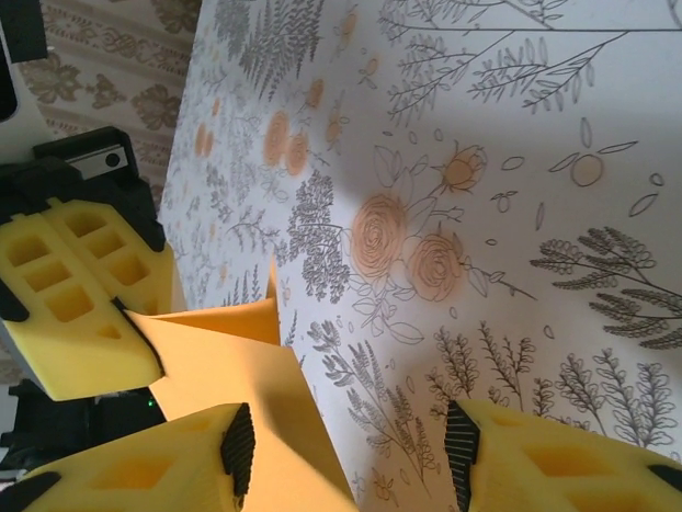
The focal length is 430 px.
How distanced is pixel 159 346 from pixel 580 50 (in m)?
0.152

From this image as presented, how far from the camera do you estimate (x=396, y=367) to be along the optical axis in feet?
0.597

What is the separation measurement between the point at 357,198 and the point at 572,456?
0.536ft

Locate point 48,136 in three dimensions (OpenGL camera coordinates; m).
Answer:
(-0.114, 0.047, -0.167)

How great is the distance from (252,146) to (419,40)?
0.628 feet

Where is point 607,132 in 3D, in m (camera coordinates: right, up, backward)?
(0.075, 0.035, -0.119)

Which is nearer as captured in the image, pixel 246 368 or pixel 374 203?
pixel 246 368

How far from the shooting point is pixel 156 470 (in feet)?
0.234

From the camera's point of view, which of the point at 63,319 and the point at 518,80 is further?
the point at 518,80

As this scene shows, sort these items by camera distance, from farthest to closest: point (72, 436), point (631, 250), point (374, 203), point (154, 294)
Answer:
point (72, 436) → point (374, 203) → point (154, 294) → point (631, 250)

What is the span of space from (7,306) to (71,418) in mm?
378

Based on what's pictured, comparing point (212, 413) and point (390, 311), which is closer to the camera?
point (212, 413)

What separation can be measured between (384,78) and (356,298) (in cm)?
10.9

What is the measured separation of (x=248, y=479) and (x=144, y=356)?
0.052 meters

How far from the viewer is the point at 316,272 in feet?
0.803

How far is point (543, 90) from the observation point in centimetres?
13.7

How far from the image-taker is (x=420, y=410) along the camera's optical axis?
168 mm

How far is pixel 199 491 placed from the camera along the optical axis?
0.064 metres

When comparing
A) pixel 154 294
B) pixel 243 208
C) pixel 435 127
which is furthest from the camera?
pixel 243 208

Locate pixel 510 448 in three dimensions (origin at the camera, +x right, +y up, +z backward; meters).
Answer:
(0.027, -0.031, -0.068)

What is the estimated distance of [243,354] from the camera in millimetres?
96

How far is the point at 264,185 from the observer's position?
0.319 meters

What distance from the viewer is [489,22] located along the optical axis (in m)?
0.158
